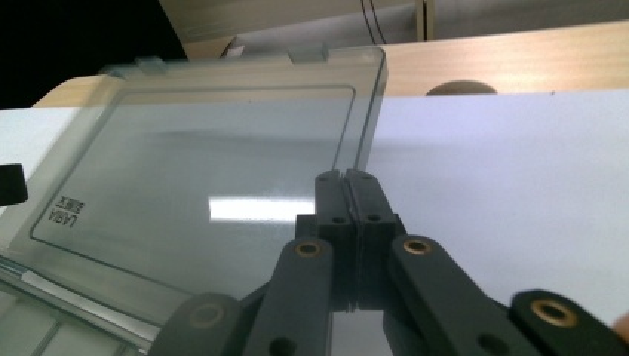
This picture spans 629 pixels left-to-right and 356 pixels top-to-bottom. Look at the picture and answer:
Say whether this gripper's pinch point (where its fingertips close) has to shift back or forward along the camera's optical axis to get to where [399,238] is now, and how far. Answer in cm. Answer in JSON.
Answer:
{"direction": "back", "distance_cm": 3.7}

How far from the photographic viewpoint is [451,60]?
259mm

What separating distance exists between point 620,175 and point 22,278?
30.3 cm

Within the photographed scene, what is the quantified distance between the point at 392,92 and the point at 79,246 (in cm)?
24.1

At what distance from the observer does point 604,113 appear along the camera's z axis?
16.1cm

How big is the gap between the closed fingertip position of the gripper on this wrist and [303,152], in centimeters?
8.9

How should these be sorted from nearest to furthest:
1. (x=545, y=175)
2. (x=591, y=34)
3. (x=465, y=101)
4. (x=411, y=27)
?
(x=545, y=175), (x=465, y=101), (x=591, y=34), (x=411, y=27)

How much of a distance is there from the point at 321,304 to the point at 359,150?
0.458 ft

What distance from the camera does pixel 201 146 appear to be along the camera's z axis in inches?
8.94

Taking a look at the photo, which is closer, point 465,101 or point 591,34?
point 465,101

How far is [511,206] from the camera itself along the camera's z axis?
0.14 meters

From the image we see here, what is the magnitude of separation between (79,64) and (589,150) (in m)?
1.05

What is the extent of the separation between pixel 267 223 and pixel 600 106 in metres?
0.18

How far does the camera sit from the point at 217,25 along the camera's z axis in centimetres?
144.4

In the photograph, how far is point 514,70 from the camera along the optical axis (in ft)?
0.76

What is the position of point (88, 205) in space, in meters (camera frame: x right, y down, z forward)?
(-0.160, 0.020, 0.227)

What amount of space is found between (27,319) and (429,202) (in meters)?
0.22

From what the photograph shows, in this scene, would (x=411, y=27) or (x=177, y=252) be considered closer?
(x=177, y=252)

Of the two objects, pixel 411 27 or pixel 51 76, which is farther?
pixel 411 27

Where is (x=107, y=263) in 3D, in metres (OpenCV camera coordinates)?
(-0.116, 0.048, 0.180)

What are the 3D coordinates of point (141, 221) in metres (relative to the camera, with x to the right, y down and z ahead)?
(-0.105, 0.027, 0.196)

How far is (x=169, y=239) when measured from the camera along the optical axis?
17.9 centimetres

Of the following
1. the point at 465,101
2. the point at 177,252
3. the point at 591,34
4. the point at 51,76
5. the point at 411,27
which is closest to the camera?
the point at 177,252

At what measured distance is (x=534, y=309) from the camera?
2.19 inches

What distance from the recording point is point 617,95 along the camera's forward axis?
0.543 ft

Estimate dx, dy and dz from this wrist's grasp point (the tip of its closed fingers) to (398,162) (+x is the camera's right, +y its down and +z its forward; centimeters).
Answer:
(3.7, -1.5, 6.4)

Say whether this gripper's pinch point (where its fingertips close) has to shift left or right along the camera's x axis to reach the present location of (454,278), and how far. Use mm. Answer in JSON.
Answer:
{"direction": "right", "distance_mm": 18}
